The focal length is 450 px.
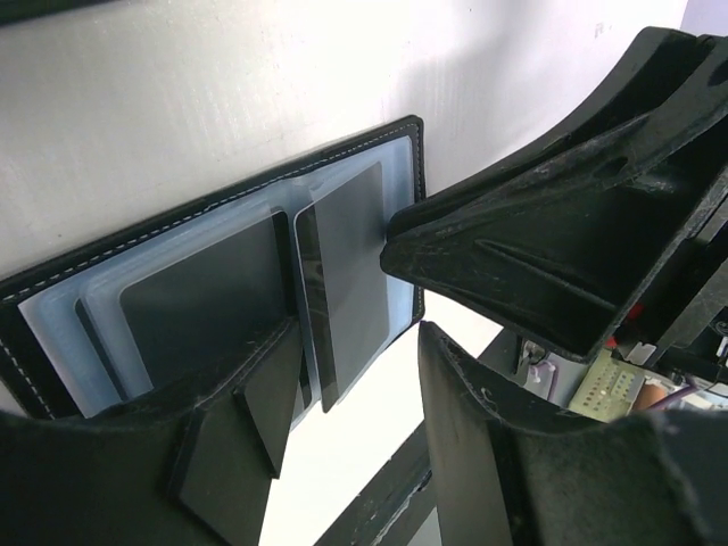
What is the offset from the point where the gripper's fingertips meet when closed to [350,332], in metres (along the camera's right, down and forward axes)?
(-0.003, 0.007, 0.037)

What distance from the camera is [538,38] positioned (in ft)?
0.78

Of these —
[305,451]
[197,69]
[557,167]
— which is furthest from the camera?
[305,451]

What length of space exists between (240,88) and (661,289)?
146 millimetres

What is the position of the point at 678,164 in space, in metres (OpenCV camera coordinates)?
(0.087, -0.032, 0.123)

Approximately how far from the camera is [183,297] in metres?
0.12

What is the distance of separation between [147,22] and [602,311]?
15.1 centimetres

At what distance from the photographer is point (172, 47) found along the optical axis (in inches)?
4.02

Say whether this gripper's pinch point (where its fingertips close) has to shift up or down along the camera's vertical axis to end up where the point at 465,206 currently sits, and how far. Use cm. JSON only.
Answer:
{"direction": "up", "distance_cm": 4.1}

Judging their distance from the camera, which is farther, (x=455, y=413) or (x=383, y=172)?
(x=383, y=172)

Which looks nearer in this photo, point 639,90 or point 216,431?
point 216,431

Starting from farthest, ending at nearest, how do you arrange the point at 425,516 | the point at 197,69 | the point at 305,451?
the point at 425,516 → the point at 305,451 → the point at 197,69

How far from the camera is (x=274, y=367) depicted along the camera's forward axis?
114 mm

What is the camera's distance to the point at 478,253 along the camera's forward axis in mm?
155

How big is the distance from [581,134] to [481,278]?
0.206 feet

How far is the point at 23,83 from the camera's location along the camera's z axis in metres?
0.09

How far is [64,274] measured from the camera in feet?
0.32

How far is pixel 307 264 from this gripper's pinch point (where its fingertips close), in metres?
0.03

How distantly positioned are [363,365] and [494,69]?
155mm

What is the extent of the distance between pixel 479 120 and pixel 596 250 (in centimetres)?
10.9

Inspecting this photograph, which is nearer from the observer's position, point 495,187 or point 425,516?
point 495,187

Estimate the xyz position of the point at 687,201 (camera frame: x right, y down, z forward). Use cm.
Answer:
(9.0, -2.1, 12.5)

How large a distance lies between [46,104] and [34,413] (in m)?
0.07

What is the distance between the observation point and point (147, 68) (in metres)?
0.10

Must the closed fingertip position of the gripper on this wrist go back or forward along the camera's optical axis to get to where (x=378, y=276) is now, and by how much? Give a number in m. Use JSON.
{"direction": "forward", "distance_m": 0.039}

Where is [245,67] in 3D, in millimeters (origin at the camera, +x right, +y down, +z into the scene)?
(-33, -56, 118)

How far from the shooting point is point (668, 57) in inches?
5.77
